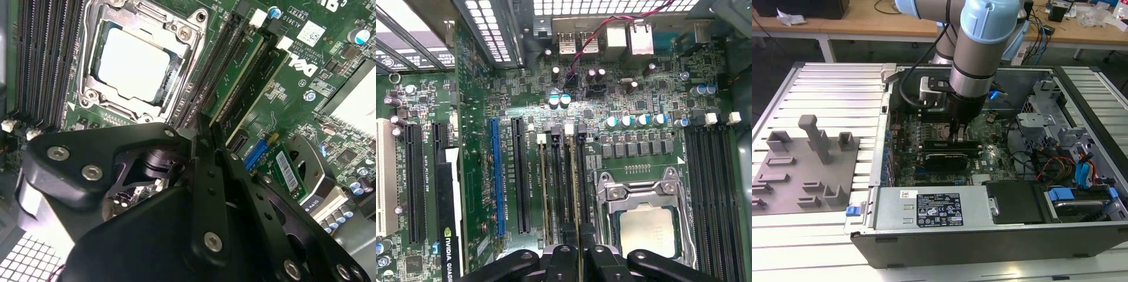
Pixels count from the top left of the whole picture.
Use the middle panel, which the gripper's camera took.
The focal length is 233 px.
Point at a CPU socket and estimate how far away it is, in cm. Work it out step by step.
Pixel: (646, 229)
Edge pixels: (596, 224), (688, 216)
Size in pixels = √((688 - 596)² + (224 - 216)²) = 92 px
Real size ≈ 7.7 cm
Depth = focal length · real size / size in pixels = 233 · 7.7 / 92 = 19.5 cm
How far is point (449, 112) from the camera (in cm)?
18.6
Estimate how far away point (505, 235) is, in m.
0.18
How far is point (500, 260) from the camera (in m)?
0.10
